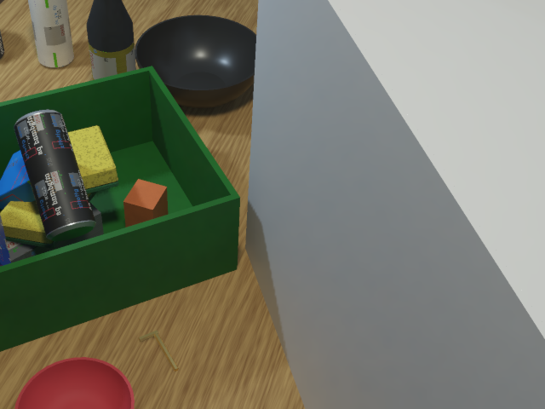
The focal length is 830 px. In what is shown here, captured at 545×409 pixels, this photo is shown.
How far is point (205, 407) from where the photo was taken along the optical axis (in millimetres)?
850

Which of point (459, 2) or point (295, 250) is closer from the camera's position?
point (459, 2)

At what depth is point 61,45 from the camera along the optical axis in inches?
47.73

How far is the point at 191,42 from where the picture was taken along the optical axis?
1253mm

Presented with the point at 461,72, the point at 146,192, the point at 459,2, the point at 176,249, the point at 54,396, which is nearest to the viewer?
the point at 461,72

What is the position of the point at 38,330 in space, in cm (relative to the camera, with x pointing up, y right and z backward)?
(-13.4, -25.0, -88.8)

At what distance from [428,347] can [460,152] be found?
0.417 ft

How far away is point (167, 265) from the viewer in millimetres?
917

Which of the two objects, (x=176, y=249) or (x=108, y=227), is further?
(x=108, y=227)

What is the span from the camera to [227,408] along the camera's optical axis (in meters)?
0.850

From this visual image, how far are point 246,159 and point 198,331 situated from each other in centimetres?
29.0

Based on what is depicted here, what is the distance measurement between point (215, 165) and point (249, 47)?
35.1cm

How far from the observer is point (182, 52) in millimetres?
1250

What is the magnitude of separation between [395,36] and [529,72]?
0.300 feet

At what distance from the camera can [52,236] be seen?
0.864 m

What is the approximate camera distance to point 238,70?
1.236 m

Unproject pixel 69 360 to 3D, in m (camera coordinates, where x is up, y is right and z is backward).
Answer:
(-0.157, -0.206, -0.841)
